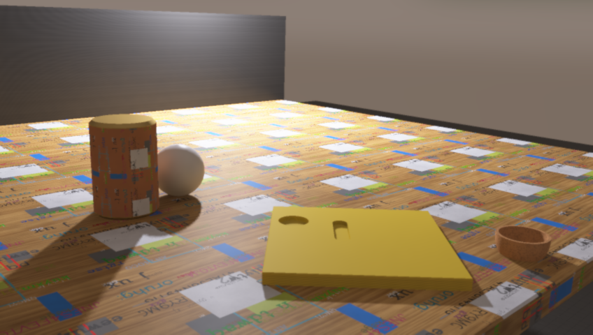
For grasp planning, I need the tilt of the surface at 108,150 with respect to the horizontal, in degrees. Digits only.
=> 90
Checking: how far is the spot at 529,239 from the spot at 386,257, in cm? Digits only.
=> 17
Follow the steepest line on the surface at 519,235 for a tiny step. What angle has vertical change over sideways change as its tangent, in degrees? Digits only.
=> 80
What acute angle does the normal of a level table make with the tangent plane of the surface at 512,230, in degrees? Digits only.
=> 3
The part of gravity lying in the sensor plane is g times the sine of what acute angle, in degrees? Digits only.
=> 76
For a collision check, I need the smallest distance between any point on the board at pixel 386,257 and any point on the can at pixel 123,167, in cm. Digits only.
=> 14
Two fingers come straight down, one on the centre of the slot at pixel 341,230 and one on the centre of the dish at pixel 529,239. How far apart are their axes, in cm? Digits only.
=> 18
